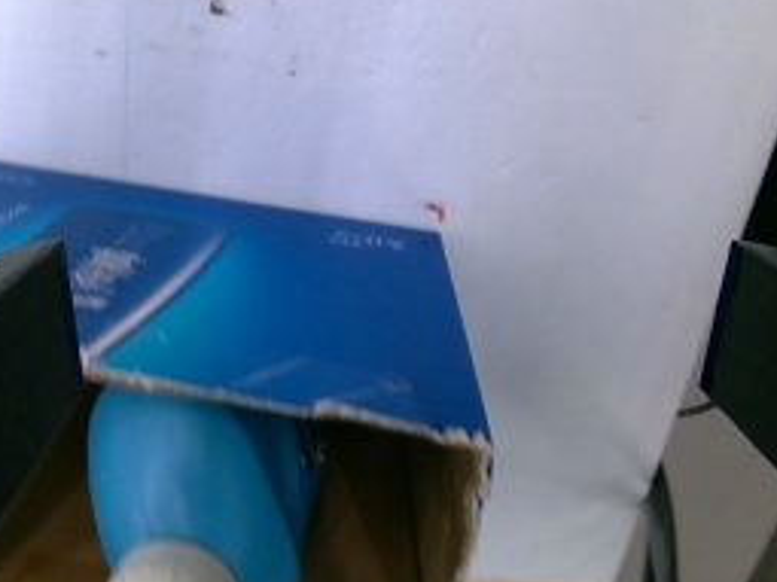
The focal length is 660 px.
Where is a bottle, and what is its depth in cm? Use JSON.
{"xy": [205, 470], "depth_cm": 18.1}
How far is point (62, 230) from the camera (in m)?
0.247
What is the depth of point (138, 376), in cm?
16.7
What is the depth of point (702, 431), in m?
1.072
